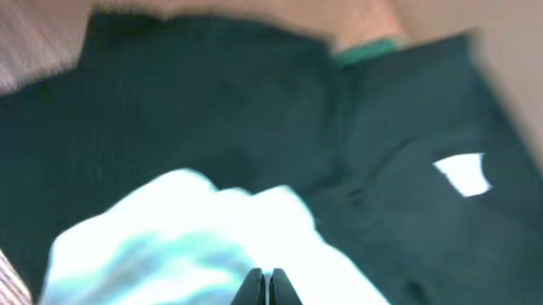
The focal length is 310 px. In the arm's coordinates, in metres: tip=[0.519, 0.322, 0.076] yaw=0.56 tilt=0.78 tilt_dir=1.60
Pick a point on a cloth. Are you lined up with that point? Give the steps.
Cloth: at (153, 262)
Going straight down, the gripper lands at: (220, 268)
Gap right in the picture ≈ -0.028 m
Gap up in the picture ≈ 0.003 m
Picture right, in the arm's axes = (cos(yaw), sin(yaw)) = (cos(0.56), sin(0.56)) = (0.847, 0.531)
Picture up, in the arm's axes = (-sin(yaw), cos(yaw)) = (-0.531, 0.847)
Move = gap right × picture right + gap up × picture up = -0.028 × (0.847, 0.531) + 0.003 × (-0.531, 0.847) = (-0.025, -0.012) m
Goal = tip + move = (0.519, 0.322) + (-0.025, -0.012) = (0.494, 0.310) m
Length of the move = √((-0.025)² + (-0.012)²) = 0.028 m
Lined up (within 0.02 m)? 0.028 ≥ 0.02, so no
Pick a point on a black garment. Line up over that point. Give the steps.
Black garment: at (215, 95)
Going straight down, the gripper lands at: (220, 268)
Gap right in the picture ≈ -0.006 m
Gap up in the picture ≈ 0.081 m
Picture right, in the arm's axes = (cos(yaw), sin(yaw)) = (cos(0.56), sin(0.56)) = (0.847, 0.531)
Picture up, in the arm's axes = (-sin(yaw), cos(yaw)) = (-0.531, 0.847)
Move = gap right × picture right + gap up × picture up = -0.006 × (0.847, 0.531) + 0.081 × (-0.531, 0.847) = (-0.048, 0.065) m
Goal = tip + move = (0.519, 0.322) + (-0.048, 0.065) = (0.471, 0.387) m
Length of the move = √((-0.048)² + 0.065²) = 0.081 m
Lined up before the move (within 0.02 m)? 0.081 ≥ 0.02, so no
